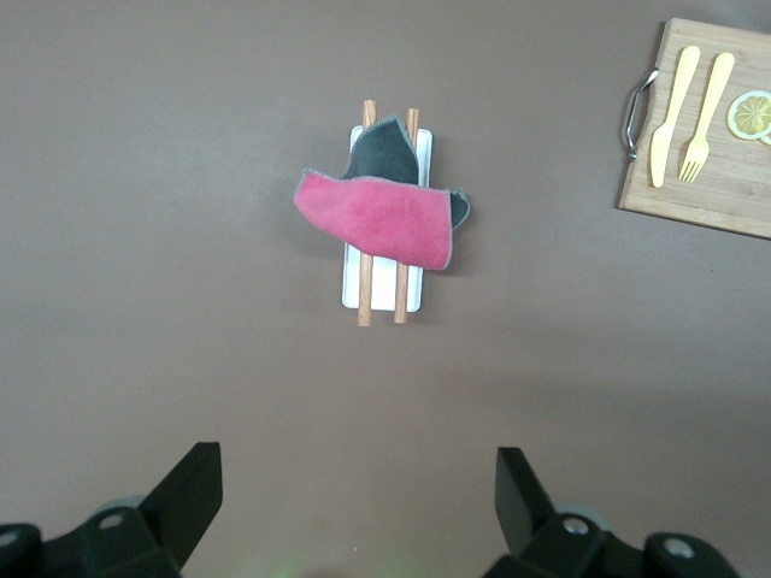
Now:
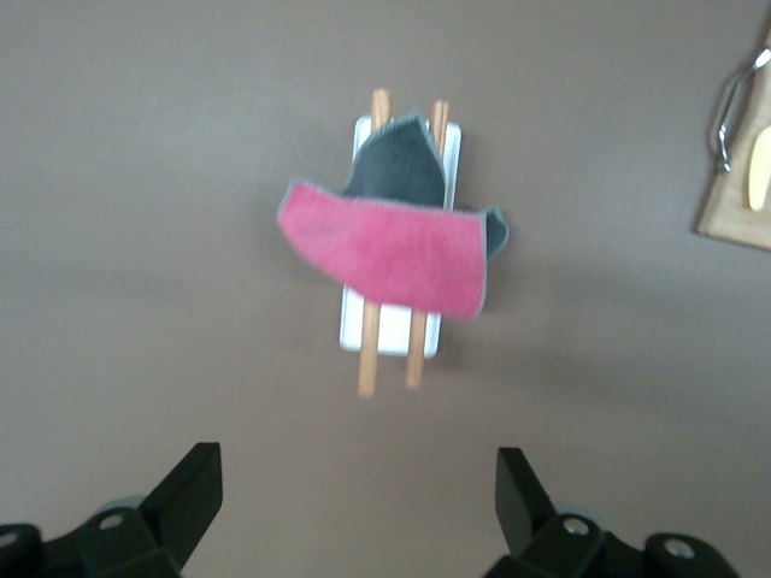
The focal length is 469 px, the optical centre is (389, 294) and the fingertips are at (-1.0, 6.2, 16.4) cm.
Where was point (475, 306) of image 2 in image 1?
[444, 258]
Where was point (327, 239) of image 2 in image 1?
[331, 209]
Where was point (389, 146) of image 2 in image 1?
[376, 138]
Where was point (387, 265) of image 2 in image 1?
[376, 225]
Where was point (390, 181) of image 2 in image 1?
[377, 164]
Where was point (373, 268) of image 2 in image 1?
[366, 227]
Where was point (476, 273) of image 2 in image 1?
[444, 233]
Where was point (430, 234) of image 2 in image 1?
[408, 201]
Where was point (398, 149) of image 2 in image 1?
[382, 141]
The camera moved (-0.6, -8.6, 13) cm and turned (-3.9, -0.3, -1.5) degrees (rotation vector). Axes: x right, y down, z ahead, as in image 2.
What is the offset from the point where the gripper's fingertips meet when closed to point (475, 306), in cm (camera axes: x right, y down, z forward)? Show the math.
Same point in image 1: (444, 258)
Lens distortion: small
Corrected for the turn = (444, 258) rotated by (3.9, 0.3, 1.5) degrees = (448, 227)
Shift in y = 227 − 306 = -79 px
Pixels from centre = 227 − 294 = -67 px
Depth = (focal length × move down − pixels from centre × move ahead) / shift = (469 × (-8.6) − (-67) × 13) / (-79) = (-4033.4 − (-871)) / (-79) = -3162.4 / (-79) = 40.0 cm
Right of the camera = (x − centre x) × depth / focal length = (475 − 389) × 40.0 / 469 = 7.3 cm
Down from the camera = (y − centre y) × depth / focal length = (306 − 294) × 40.0 / 469 = 1.0 cm
From the fingertips = (right, down, depth) − fingertips = (7.3, 1.0, 40.0) − (-1.0, 6.2, 16.4) = (8.3, -5.2, 23.6) cm
Would closing now pinch that exact spot? no
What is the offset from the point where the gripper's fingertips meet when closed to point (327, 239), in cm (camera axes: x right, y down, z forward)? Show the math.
Same point in image 1: (331, 209)
Lens distortion: small
Corrected for the turn = (331, 209) rotated by (3.9, 0.3, 1.5) degrees = (335, 174)
Shift in y = 174 − 239 = -65 px
Pixels from centre = 174 − 294 = -120 px
Depth = (focal length × move down − pixels from centre × move ahead) / shift = (469 × (-8.6) − (-120) × 13) / (-65) = (-4033.4 − (-1560)) / (-65) = -2473.4 / (-65) = 38.1 cm
Right of the camera = (x − centre x) × depth / focal length = (327 − 389) × 38.1 / 469 = -5.0 cm
Down from the camera = (y − centre y) × depth / focal length = (239 − 294) × 38.1 / 469 = -4.5 cm
From the fingertips = (right, down, depth) − fingertips = (-5.0, -4.5, 38.1) − (-1.0, 6.2, 16.4) = (-4.0, -10.7, 21.7) cm
Would closing now pinch that exact spot? no
